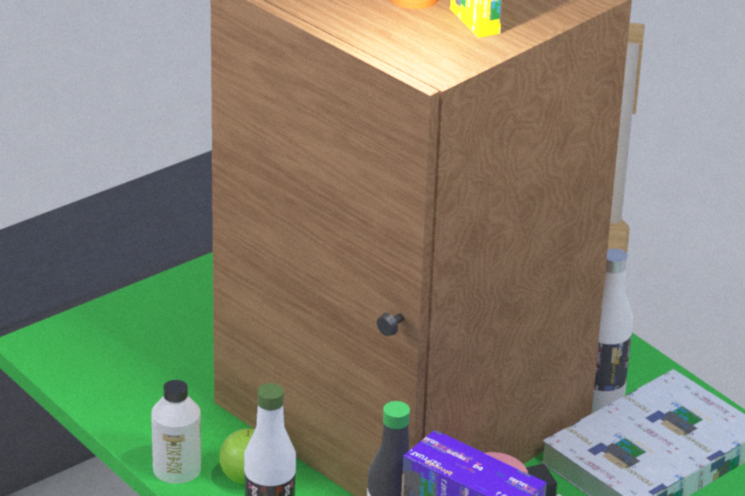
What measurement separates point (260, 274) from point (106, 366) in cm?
35.1

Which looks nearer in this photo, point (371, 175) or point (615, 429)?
point (371, 175)

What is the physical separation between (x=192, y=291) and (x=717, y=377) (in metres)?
1.686

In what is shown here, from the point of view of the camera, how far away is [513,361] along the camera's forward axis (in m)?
2.987

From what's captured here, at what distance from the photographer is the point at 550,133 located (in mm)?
2838

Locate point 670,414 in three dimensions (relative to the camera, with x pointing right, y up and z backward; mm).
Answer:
(379, -212, -3143)

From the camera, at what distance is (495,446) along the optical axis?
304.0 centimetres

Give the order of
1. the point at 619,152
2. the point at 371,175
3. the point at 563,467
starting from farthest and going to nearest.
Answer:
the point at 619,152, the point at 563,467, the point at 371,175

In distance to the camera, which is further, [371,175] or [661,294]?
[661,294]

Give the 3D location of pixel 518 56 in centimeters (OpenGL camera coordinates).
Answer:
(16.2, 21.1, -272.8)

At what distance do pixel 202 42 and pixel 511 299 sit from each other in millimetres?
3034

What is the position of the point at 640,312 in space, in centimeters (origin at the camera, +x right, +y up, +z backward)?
(54.0, -13.1, -497.8)

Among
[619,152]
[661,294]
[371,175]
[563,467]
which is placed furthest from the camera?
[661,294]

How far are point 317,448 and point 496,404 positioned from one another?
0.767 feet

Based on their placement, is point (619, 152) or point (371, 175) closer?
point (371, 175)

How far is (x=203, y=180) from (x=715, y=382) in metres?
1.065

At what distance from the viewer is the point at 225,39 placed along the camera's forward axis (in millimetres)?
2873

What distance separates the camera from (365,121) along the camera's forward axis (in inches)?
108.01

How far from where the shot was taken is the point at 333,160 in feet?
9.230

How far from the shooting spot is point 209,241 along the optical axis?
4.487m

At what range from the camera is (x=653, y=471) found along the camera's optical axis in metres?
3.046

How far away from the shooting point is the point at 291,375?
3.040 m

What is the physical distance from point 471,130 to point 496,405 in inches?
16.84
